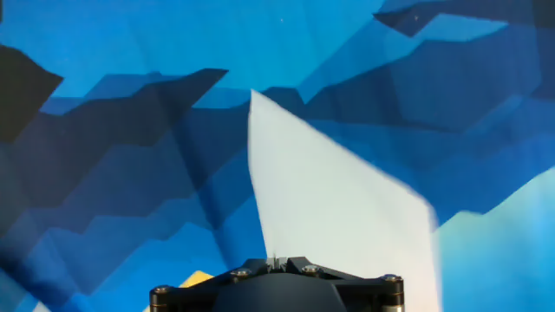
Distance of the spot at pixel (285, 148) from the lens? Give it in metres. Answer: 0.461 m
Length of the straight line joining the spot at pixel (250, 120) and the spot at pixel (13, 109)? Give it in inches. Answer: 11.1 in
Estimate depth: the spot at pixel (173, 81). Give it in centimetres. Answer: 45.0 cm
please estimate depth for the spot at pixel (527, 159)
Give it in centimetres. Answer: 45.8 cm
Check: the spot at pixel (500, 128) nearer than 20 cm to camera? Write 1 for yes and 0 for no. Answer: 0
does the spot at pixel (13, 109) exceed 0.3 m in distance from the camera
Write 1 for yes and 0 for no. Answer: 1
